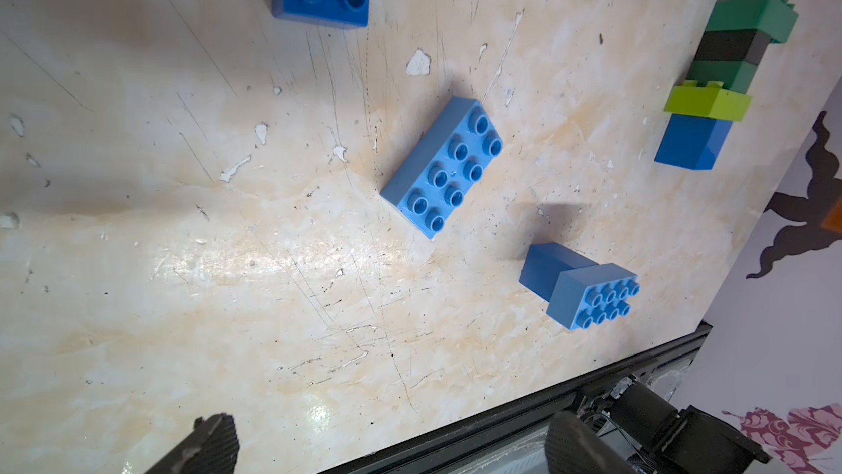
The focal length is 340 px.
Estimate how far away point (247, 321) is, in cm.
17.1
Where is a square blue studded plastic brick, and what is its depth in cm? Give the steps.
Location: (441, 169)
Edges: (406, 217), (485, 113)
Apparent size = √((485 − 406)² + (217 − 113)²) = 131 px
Physical size ≈ 6.1 cm
Distance from the camera = focal length × physical size / apparent size = 340 × 6.1 / 131 = 15.8 cm
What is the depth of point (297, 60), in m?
0.137
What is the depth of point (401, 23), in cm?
15.2
